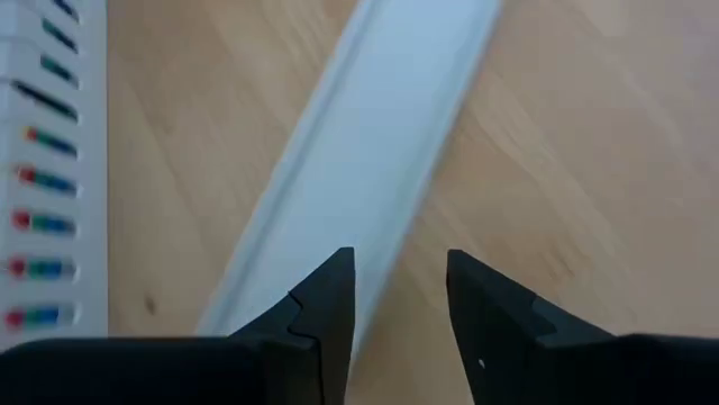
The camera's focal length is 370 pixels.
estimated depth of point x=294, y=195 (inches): 5.6
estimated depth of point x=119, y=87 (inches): 6.2
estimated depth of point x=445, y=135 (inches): 5.6
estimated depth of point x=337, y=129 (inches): 5.7
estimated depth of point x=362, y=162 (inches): 5.6
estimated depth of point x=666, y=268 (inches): 4.9
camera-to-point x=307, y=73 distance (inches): 6.0
